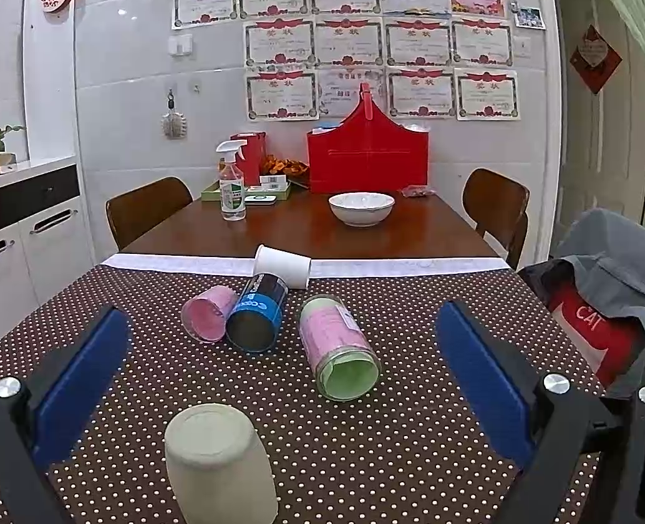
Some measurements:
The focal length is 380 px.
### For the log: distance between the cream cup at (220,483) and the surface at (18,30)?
7.0 ft

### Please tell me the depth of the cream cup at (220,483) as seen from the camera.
0.7 ft

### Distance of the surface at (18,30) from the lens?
3.9 ft

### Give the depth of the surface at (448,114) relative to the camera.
4.6 ft

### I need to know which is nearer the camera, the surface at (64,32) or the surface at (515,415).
the surface at (515,415)

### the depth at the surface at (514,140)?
4.7 ft

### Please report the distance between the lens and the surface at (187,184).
5.0 ft

